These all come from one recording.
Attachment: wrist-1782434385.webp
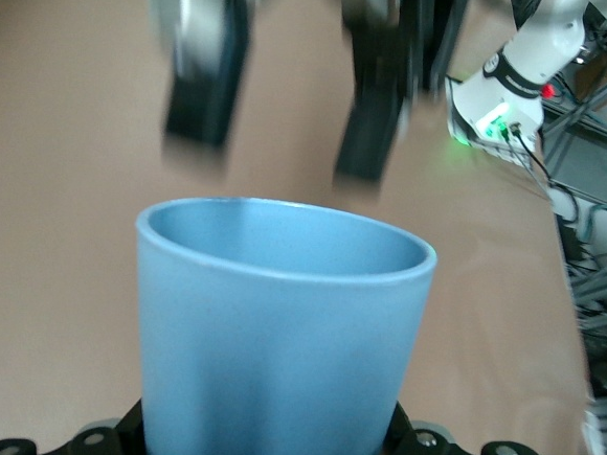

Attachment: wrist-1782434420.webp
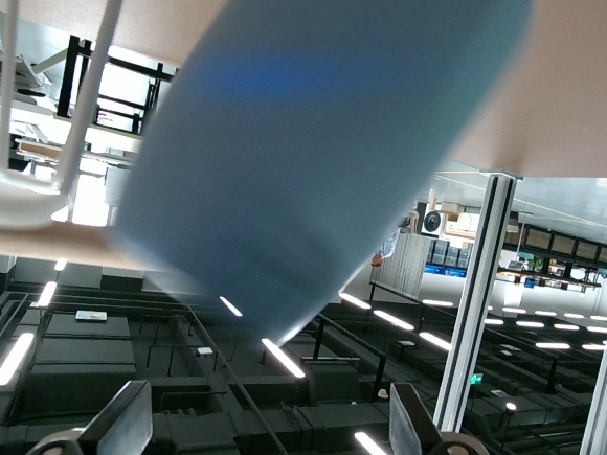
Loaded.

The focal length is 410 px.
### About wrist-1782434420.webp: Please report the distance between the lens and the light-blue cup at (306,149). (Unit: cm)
11

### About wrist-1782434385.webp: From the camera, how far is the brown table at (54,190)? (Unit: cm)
50

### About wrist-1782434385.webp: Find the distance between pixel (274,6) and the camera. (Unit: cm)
82

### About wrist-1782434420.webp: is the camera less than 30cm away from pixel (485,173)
No.

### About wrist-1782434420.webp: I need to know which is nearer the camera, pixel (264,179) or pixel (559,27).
pixel (264,179)

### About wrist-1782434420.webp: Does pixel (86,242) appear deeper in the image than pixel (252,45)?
Yes.

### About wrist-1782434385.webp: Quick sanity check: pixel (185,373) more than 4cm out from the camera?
Yes.

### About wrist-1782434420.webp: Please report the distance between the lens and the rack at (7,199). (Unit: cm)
12

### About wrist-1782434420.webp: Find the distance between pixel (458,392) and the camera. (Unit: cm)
81

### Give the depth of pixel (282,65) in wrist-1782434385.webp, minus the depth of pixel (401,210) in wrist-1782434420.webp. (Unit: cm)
63

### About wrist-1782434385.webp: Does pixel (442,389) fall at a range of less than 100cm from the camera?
Yes.

